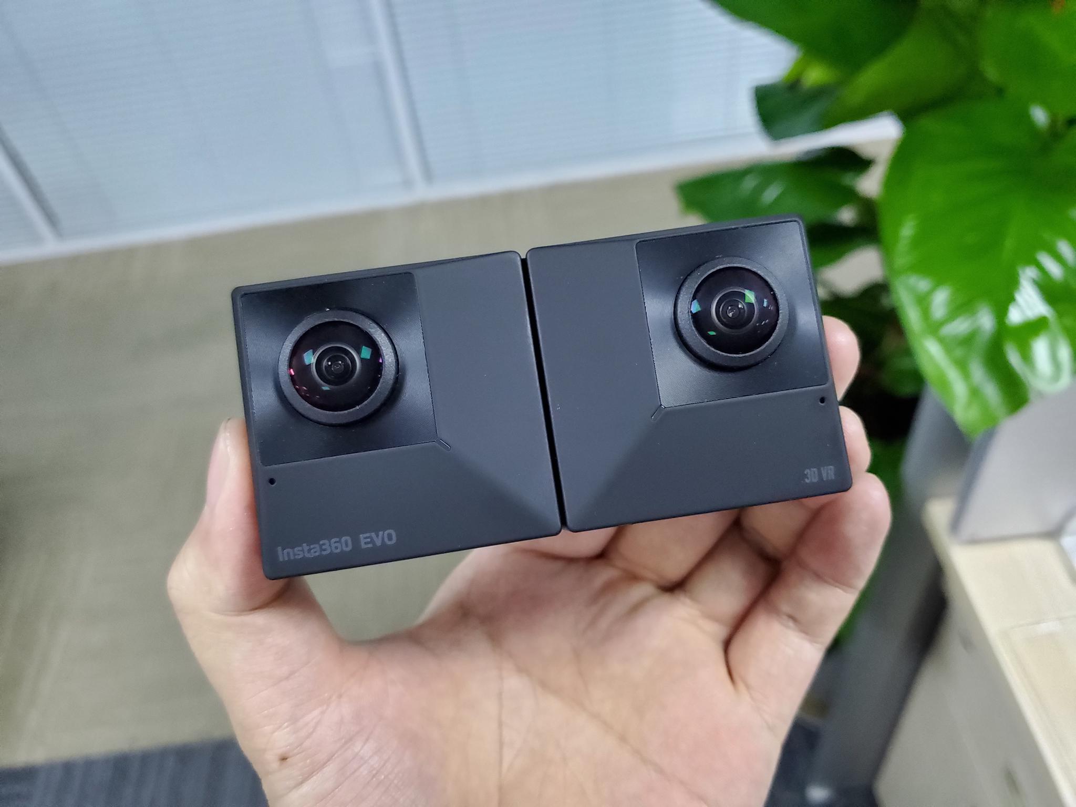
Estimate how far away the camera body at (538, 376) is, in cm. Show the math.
Opposite edges: (247, 434), (826, 352)
Actual size ≈ 10.6 cm
Size in the image = √((826 − 247)² + (434 − 352)²) = 585 px
Focal length ≈ 810 px
Distance from the camera = focal length × actual size ÷ size in the image = 810 × 10.6 ÷ 585 = 14.7 cm
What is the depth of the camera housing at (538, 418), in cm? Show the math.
Opposite edges: (246, 434), (826, 352)
Actual size ≈ 10.6 cm
Size in the image = √((826 − 246)² + (434 − 352)²) = 586 px
Distance from the camera = focal length × actual size ÷ size in the image = 810 × 10.6 ÷ 586 = 14.7 cm
